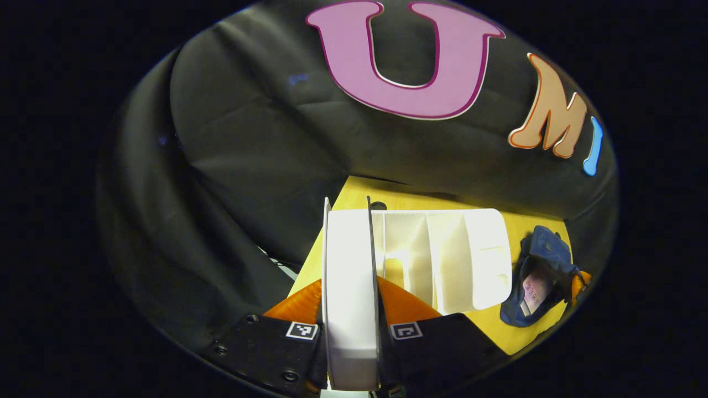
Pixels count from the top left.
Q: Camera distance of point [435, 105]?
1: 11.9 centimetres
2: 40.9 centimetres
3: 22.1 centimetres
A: 3
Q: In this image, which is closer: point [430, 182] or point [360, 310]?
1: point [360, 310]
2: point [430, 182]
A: 1
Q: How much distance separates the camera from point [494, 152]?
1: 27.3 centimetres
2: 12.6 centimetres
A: 1
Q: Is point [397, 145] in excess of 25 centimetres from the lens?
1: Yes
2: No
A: 1
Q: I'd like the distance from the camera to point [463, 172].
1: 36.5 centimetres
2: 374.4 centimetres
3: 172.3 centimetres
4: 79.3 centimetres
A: 1
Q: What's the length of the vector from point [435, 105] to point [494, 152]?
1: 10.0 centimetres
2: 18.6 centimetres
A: 2
